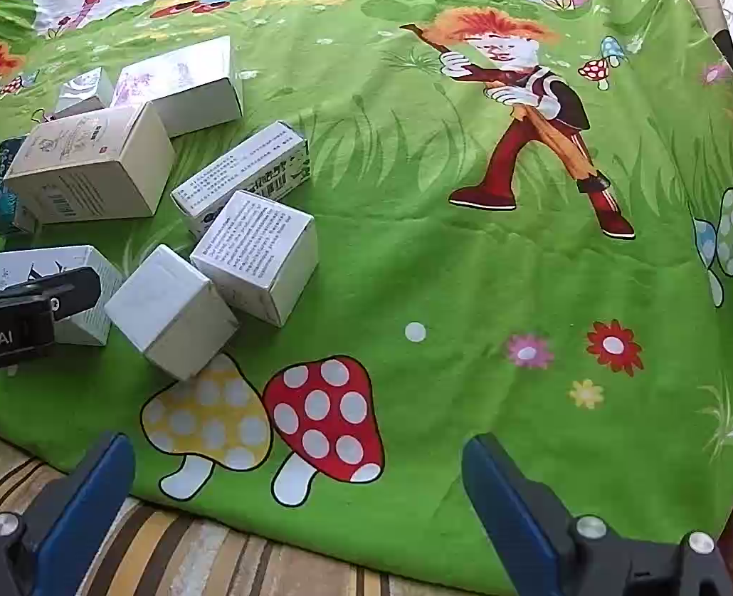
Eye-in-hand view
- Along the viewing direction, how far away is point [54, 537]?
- about 0.058 m
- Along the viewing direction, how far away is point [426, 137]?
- about 0.261 m
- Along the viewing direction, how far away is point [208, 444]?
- about 0.180 m
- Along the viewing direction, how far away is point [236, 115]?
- about 0.263 m
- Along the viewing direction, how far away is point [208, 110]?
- about 0.253 m
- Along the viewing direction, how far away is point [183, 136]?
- about 0.264 m
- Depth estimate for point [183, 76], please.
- about 0.243 m
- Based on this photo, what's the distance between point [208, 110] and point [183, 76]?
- about 0.031 m
